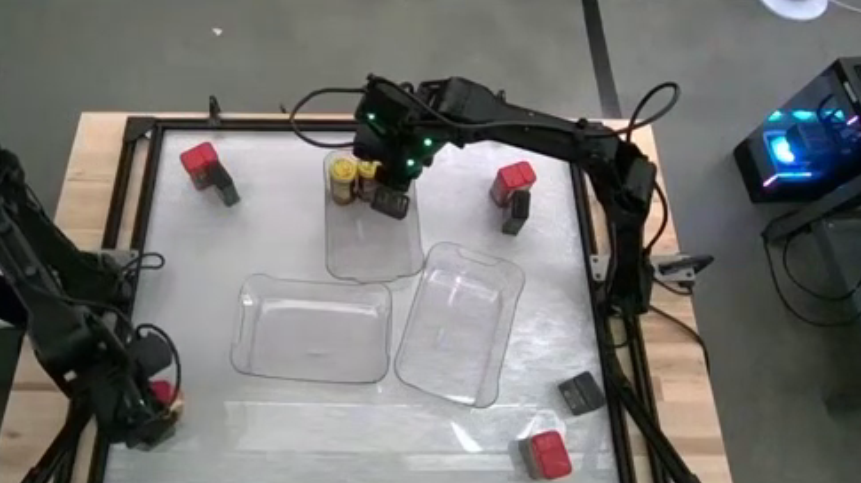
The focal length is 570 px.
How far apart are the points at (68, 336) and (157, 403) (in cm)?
18.9
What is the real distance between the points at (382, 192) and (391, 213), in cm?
3.5
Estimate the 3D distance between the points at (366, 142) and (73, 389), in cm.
49.8
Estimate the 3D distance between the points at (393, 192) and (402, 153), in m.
0.059
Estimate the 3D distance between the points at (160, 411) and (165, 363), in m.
0.071
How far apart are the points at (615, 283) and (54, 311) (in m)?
0.809
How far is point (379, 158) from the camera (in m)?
0.823
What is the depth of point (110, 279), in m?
0.923
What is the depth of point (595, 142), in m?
0.677
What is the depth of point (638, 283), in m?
0.886
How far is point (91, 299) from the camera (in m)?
0.906
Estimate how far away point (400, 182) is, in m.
0.868
